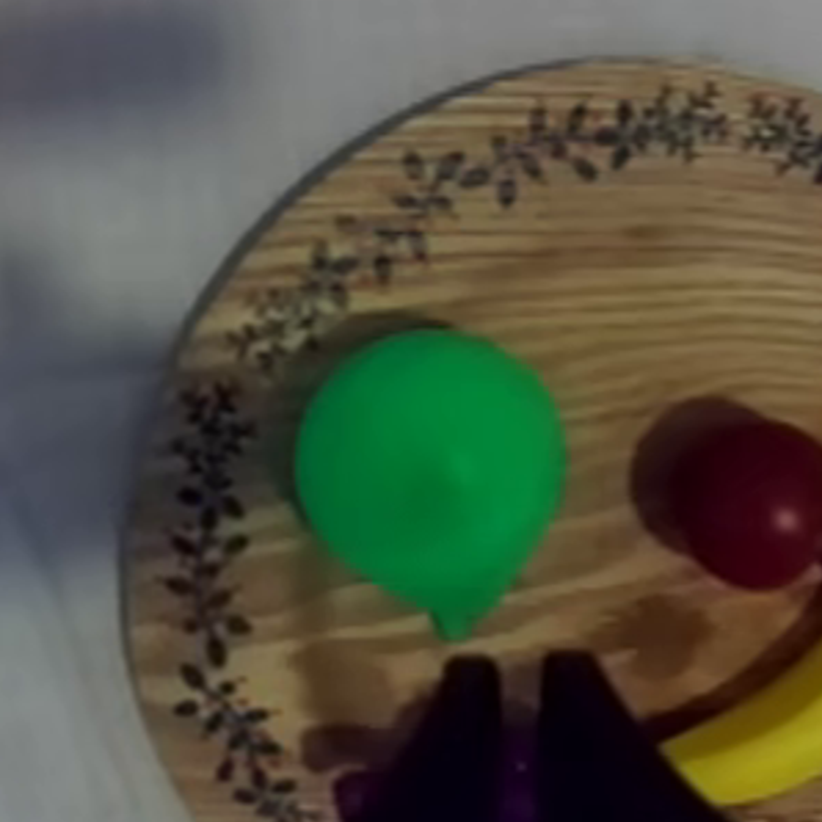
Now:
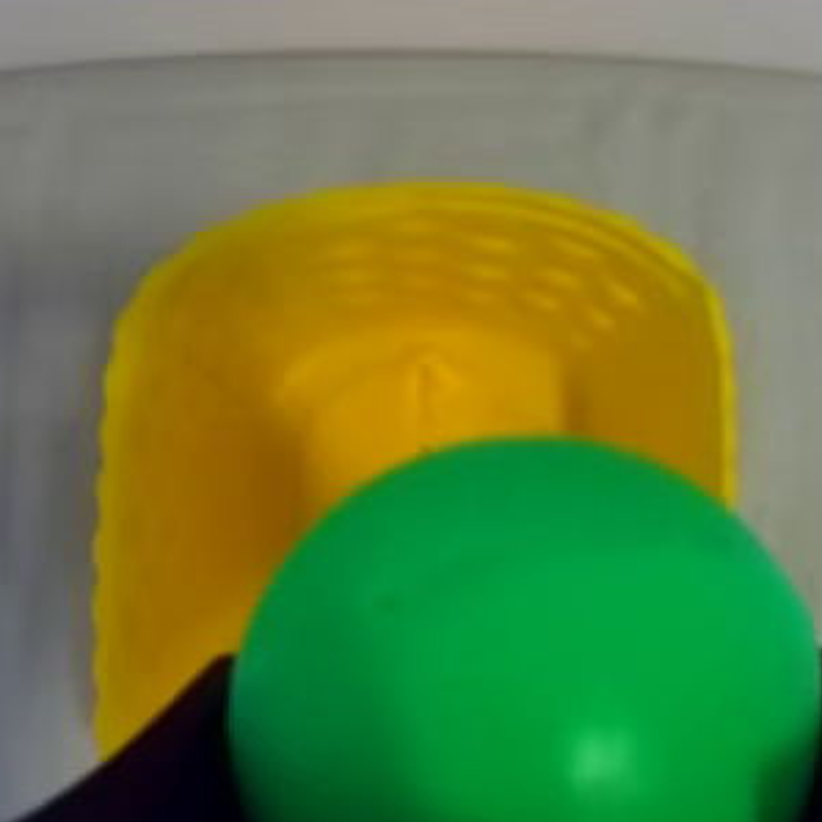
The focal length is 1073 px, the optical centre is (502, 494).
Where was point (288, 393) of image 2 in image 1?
out of view
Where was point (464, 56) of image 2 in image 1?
out of view
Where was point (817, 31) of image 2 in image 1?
out of view
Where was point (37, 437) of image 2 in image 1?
out of view
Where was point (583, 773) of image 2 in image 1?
moved
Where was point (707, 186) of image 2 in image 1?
out of view
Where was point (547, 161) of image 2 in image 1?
out of view
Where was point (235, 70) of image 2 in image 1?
out of view
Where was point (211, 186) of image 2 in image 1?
out of view
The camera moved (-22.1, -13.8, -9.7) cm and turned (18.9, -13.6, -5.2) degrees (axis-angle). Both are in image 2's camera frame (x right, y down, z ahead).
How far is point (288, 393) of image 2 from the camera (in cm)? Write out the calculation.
Same point in image 1: out of view, so can't triangulate
Estimated depth ~ 39.7 cm
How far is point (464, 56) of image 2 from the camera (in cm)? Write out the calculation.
Same point in image 1: out of view, so can't triangulate
Estimated depth ~ 42.6 cm
